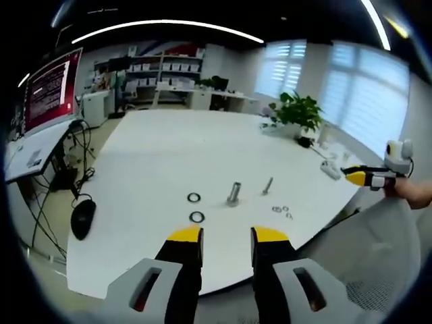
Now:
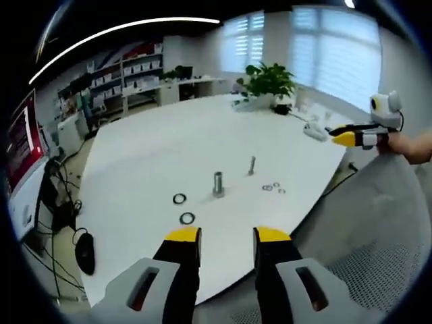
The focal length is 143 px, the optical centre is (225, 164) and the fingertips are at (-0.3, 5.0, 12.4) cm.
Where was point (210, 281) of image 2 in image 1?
[210, 280]
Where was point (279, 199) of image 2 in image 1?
[285, 222]
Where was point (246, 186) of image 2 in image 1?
[258, 203]
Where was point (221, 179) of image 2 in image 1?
[238, 189]
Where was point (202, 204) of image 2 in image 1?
[214, 208]
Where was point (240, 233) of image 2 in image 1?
[245, 243]
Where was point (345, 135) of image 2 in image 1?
[357, 174]
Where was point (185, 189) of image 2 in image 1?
[201, 190]
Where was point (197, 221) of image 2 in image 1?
[206, 223]
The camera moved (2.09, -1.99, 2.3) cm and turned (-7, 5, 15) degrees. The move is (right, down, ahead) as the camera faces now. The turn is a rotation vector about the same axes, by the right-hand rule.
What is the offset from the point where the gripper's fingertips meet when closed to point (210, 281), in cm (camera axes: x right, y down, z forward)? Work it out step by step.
In image 1: (210, 280)
Lens distortion: too large to triangulate
Depth by eye ≈ 19.0 cm
Right of the camera ≈ -2.8 cm
Down from the camera ≈ 20.8 cm
Offset = (right, down, depth) - fingertips = (-2.8, 20.8, 19.0) - (-0.3, 5.0, 12.4) = (-2.5, 15.8, 6.6) cm
Between the fingers? no
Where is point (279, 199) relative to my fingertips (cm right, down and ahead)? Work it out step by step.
In image 1: (285, 222)
Lens distortion: too large to triangulate
Depth by eye ≈ 34.2 cm
Right of the camera ≈ 13.7 cm
Down from the camera ≈ 8.9 cm
Offset = (right, down, depth) - fingertips = (13.7, 8.9, 34.2) - (-0.3, 5.0, 12.4) = (14.0, 3.9, 21.8) cm
Between the fingers? no
